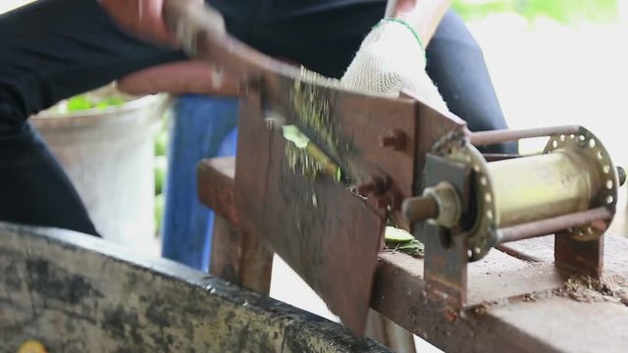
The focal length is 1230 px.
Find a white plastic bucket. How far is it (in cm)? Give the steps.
Position in the image: (111, 164)
Opposite edges: (91, 109), (140, 248)
Size in the image = √((140 − 91)² + (248 − 109)²) = 147 px
Actual size ≈ 26.2 cm
Depth = focal length × actual size / size in the image = 1230 × 26.2 / 147 = 219.2 cm
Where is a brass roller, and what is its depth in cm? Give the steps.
Position in the image: (528, 193)
Opposite edges: (406, 215), (622, 181)
Size in the image = √((622 − 406)² + (215 − 181)²) = 219 px
Actual size ≈ 19.2 cm
Depth = focal length × actual size / size in the image = 1230 × 19.2 / 219 = 107.8 cm
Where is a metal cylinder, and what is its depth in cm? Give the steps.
Position in the image: (543, 186)
Opposite edges: (495, 195), (599, 176)
Size in the image = √((599 − 495)² + (195 − 176)²) = 106 px
Actual size ≈ 9.3 cm
Depth = focal length × actual size / size in the image = 1230 × 9.3 / 106 = 107.9 cm
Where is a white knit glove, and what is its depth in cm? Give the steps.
Position in the image: (392, 65)
Opposite edges: (360, 45), (447, 109)
Size in the image = √((447 − 360)² + (109 − 45)²) = 108 px
Actual size ≈ 11.6 cm
Depth = focal length × actual size / size in the image = 1230 × 11.6 / 108 = 132.1 cm
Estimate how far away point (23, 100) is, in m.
1.614
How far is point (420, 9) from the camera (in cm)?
151.1
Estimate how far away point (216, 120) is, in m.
1.874
